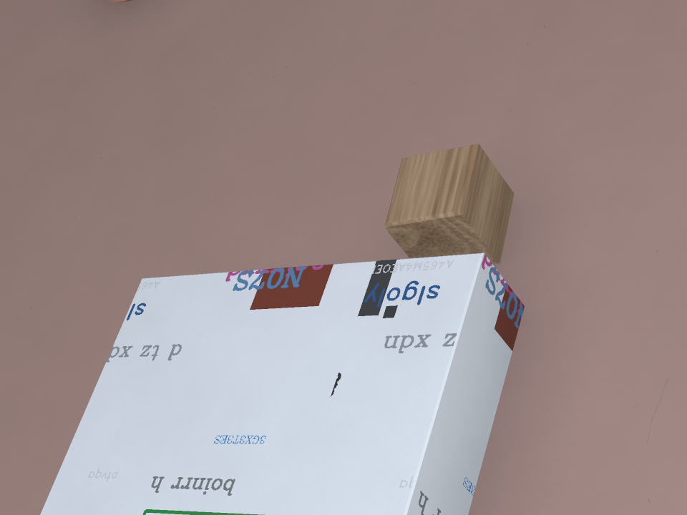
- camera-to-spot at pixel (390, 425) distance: 54.2 centimetres
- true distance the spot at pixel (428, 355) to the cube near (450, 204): 7.5 centimetres
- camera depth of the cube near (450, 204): 59.8 centimetres
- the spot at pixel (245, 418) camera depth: 58.3 centimetres
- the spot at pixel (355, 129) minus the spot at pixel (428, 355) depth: 16.9 centimetres
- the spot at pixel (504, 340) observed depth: 58.0 centimetres
